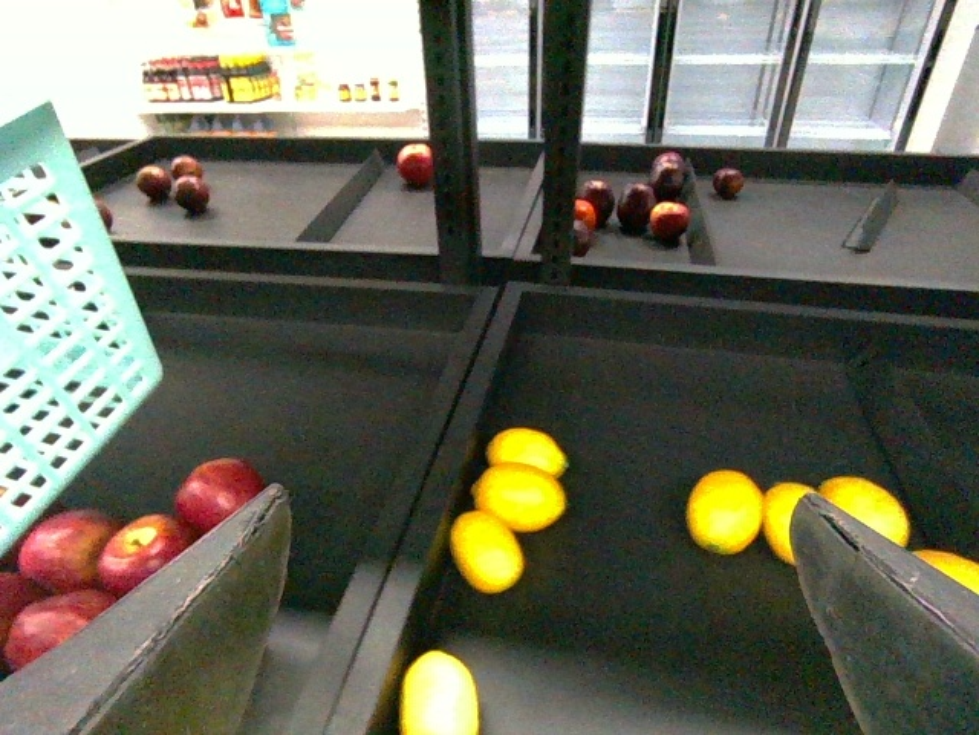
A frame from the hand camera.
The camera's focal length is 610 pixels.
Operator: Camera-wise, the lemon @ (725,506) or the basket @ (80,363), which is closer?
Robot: The basket.
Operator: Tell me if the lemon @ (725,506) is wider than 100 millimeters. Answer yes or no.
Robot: No.
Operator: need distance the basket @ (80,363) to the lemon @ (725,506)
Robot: Approximately 53.5 centimeters.
